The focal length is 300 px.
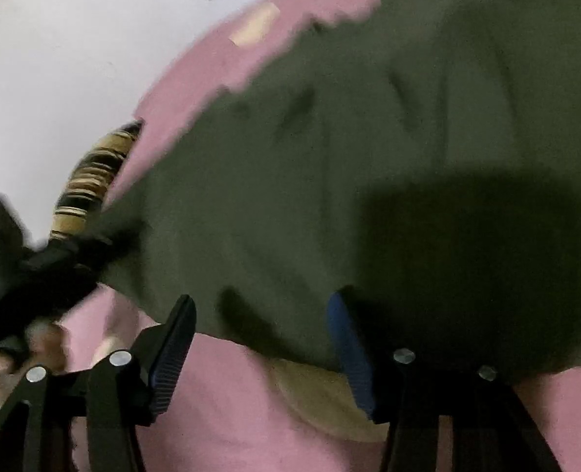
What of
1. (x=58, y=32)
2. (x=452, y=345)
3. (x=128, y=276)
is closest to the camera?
(x=452, y=345)

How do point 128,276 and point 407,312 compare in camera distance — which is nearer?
point 407,312

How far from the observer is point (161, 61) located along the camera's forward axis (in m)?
0.899

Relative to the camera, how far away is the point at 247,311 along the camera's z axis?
13.9 cm

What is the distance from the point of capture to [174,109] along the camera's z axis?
49.4 cm

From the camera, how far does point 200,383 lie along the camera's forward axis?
0.161m

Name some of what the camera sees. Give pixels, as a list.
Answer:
- garment (361, 129)

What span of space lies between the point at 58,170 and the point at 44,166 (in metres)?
0.057

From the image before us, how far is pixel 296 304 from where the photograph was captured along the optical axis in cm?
12.4

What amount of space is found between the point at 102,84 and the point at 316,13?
3.378ft

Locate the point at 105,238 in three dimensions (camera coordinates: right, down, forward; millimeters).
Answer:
(-139, 3, 200)

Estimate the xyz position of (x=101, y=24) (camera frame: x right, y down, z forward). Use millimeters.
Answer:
(-659, -763, 732)

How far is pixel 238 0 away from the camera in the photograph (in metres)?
0.653

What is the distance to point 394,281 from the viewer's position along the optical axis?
0.103m

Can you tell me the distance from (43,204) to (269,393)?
1055mm

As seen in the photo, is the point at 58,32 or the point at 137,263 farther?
the point at 58,32

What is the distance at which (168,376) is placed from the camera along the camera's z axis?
0.249 ft

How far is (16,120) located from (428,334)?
3.933 feet
